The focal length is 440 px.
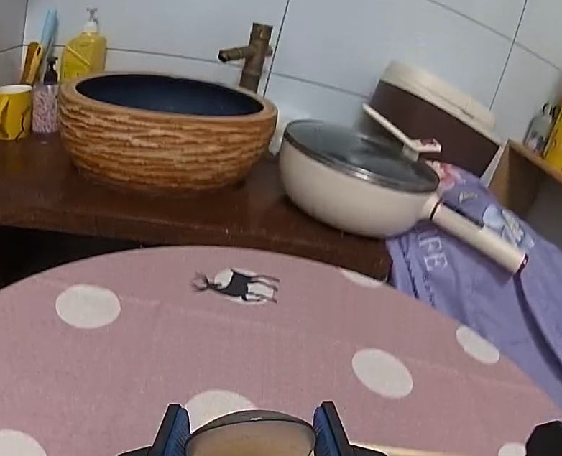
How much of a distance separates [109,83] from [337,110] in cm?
54.0

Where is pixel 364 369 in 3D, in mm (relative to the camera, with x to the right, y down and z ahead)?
(91, 149, 449)

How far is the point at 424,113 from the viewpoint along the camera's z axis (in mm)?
840

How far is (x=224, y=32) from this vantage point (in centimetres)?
93.7

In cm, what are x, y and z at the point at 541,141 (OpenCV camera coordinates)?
(72.5, -26.8, 106.8)

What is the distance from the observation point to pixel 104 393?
0.336m

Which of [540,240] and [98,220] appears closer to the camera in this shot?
[98,220]

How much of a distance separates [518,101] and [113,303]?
3.826 feet

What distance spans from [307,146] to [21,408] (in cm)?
54.0

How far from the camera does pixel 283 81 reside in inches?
39.86

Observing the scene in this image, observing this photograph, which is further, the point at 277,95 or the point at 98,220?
the point at 277,95

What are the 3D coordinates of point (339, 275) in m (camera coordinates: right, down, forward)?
(0.082, 0.065, 0.613)

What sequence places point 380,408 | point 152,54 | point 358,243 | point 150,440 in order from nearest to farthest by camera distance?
1. point 150,440
2. point 380,408
3. point 358,243
4. point 152,54

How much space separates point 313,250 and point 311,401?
30.7cm

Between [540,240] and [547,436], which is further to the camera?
[540,240]

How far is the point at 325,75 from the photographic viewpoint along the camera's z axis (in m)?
1.017

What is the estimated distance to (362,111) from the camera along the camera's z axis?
1073 millimetres

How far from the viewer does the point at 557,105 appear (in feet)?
3.588

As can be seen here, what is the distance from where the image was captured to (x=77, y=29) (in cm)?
87.2

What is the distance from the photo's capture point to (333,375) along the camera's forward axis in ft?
1.411

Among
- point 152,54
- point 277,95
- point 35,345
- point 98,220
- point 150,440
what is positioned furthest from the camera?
point 277,95

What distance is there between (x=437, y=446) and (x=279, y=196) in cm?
53.2

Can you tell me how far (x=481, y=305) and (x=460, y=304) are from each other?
0.038 m
